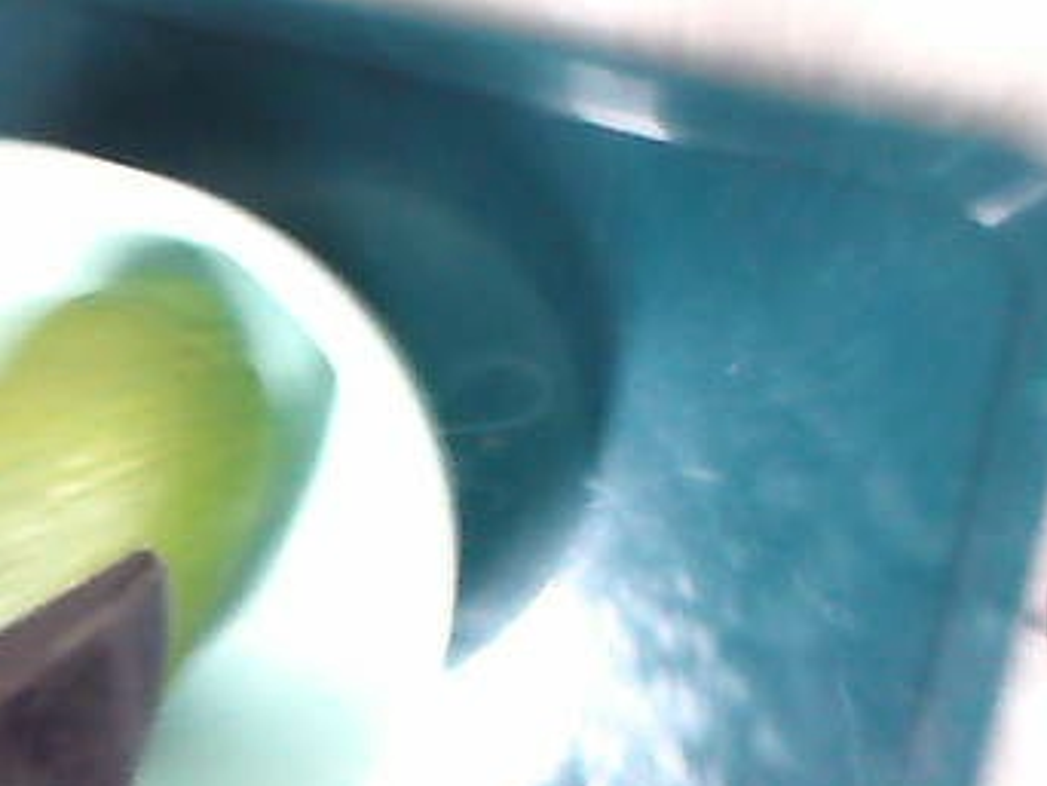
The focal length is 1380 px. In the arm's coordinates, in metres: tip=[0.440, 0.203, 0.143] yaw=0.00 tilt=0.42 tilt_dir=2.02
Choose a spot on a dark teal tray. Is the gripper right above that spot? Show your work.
Dark teal tray: pixel (745, 344)
Where the gripper would land: (737, 440)
Error right in the image ≈ 0.002 m
Error up in the image ≈ 0.017 m
Image right, in the arm's axes = (cos(yaw), sin(yaw)) = (cos(0.00), sin(0.00)) = (1.000, 0.000)
Image up, in the arm's axes = (-sin(yaw), cos(yaw)) = (0.000, 1.000)
Move = error right × image right + error up × image up = 0.002 × (1.000, 0.000) + 0.017 × (0.000, 1.000) = (0.002, 0.017) m
Goal = tip + move = (0.440, 0.203) + (0.002, 0.017) = (0.442, 0.220) m
Distance to move = √(0.002² + 0.017²) = 0.017 m
Lined up (within 0.02 m)? 0.017 < 0.02, so yes
